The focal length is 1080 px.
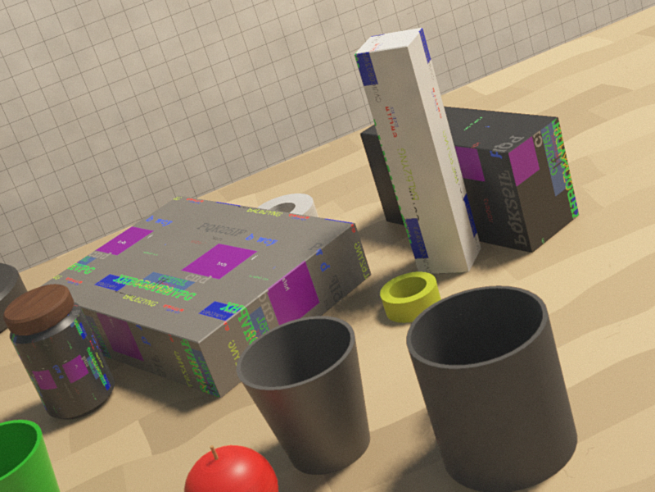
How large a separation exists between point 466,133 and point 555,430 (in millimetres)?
342

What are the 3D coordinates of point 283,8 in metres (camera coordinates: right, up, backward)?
(-0.054, 0.292, -1.333)

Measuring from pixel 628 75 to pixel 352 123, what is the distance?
375mm

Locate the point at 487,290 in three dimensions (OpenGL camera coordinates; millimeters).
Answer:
(103, -29, -700)

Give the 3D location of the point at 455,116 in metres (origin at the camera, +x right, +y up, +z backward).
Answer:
(0.115, 0.116, -0.972)

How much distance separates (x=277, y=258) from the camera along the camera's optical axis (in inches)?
36.33

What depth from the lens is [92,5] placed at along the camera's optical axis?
125.7 cm

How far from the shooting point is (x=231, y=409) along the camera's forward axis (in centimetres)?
84.1

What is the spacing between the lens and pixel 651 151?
39.96 inches

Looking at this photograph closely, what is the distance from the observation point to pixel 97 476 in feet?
2.67

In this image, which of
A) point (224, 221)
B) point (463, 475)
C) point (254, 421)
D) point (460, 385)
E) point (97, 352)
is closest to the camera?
point (460, 385)

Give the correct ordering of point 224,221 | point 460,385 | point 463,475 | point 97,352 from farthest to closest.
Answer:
point 224,221, point 97,352, point 463,475, point 460,385

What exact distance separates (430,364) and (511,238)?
307 millimetres

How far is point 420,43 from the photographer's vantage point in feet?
2.79

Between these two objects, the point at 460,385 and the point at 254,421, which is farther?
the point at 254,421

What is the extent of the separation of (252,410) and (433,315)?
0.20 metres

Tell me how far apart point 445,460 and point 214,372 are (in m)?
0.23

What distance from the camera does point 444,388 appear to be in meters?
0.65

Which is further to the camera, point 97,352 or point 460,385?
point 97,352

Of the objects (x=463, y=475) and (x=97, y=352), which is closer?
(x=463, y=475)

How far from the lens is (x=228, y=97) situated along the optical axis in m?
1.35

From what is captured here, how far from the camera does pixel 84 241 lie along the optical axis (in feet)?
4.43

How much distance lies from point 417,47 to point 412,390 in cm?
26.6
